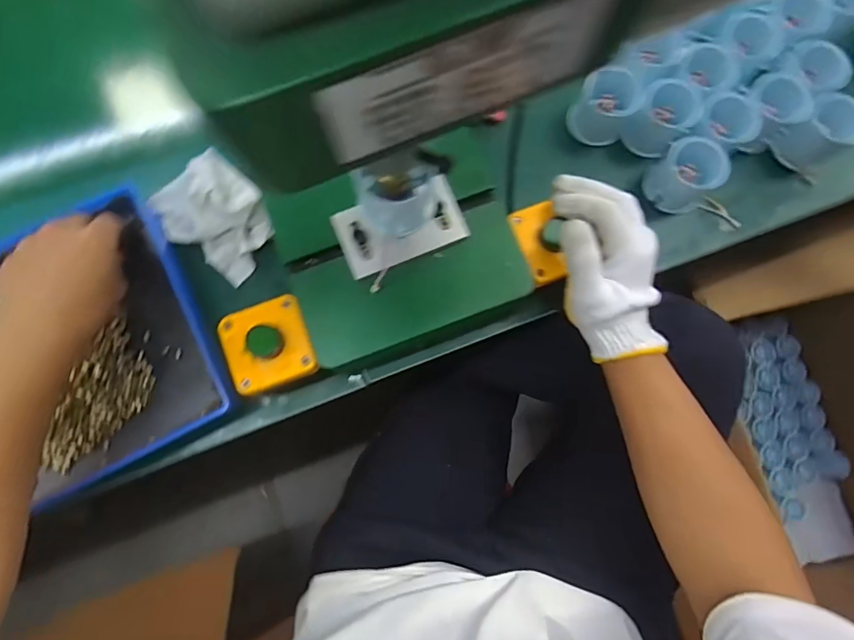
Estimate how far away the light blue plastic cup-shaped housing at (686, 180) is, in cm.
44.0
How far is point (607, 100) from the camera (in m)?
0.439
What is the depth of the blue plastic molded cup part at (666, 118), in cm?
45.3
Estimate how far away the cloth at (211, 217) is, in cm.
44.9
